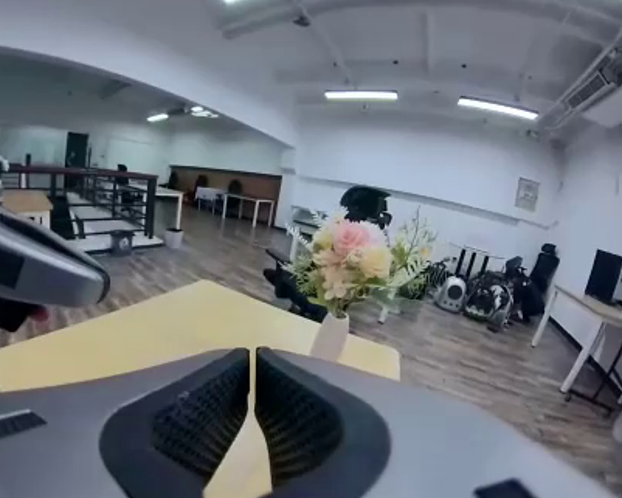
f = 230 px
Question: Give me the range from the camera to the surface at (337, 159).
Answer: Roughly 5.07 m.

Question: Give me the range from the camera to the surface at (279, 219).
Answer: Roughly 5.63 m.

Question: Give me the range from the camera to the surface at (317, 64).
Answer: Roughly 3.59 m.

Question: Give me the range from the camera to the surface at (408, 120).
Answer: Roughly 4.48 m.

